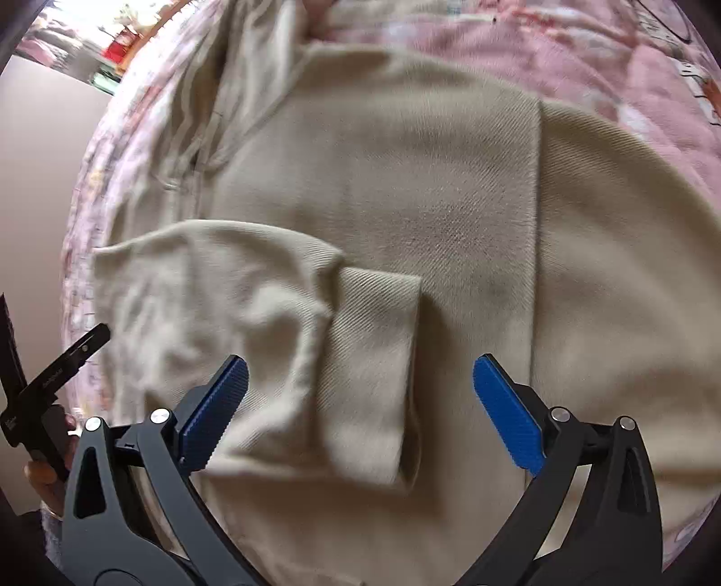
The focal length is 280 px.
| depth diff the spot at pixel column 211, row 237 - the hoodie at column 442, row 216 | 5.4 centimetres |
| sensor-to-spot at pixel column 481, row 207 distance | 14.1 centimetres |
| the spot at pixel column 429, row 404 camera range | 14.1 centimetres |
| the spot at pixel column 310, row 331 depth value | 15.3 centimetres |
